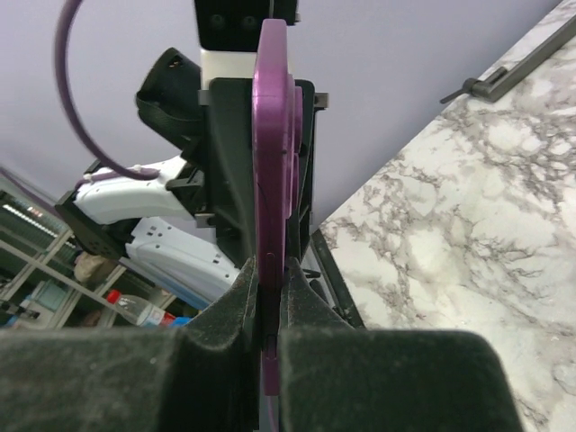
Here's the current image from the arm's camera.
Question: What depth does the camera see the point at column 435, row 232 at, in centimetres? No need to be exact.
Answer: Approx. 54 centimetres

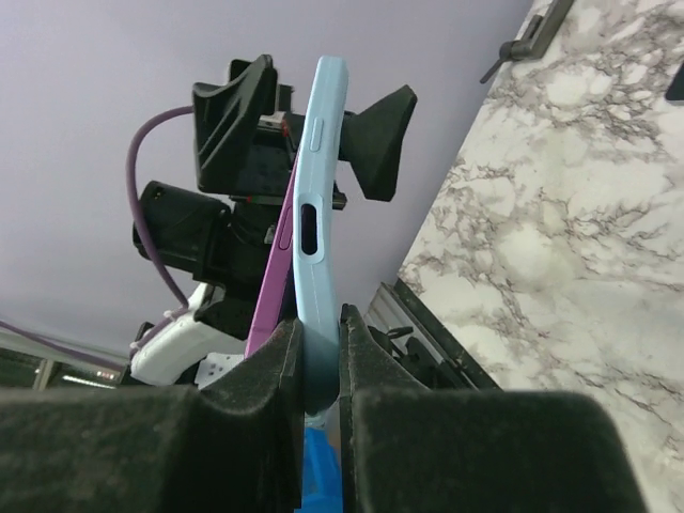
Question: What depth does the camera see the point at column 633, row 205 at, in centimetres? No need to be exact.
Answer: Approx. 39 centimetres

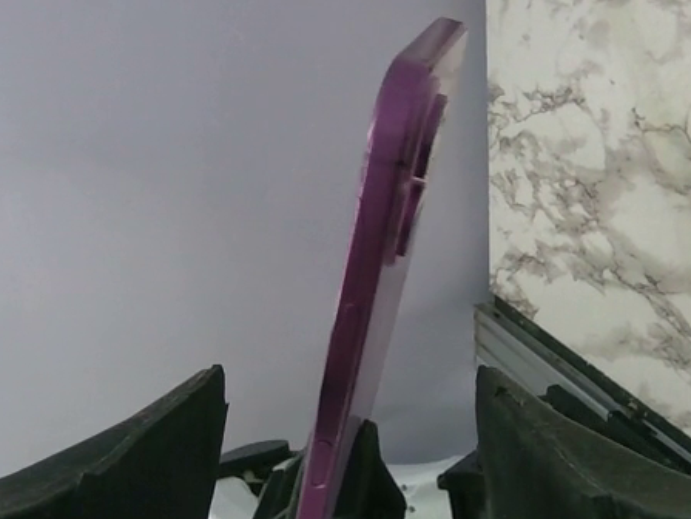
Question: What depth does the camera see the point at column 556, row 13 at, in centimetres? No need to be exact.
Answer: Approx. 51 centimetres

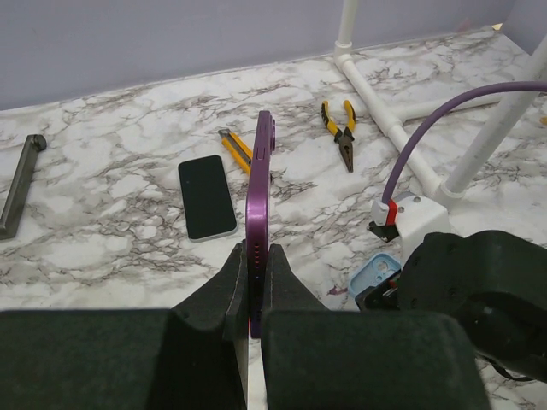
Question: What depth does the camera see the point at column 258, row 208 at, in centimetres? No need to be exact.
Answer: Approx. 11 centimetres

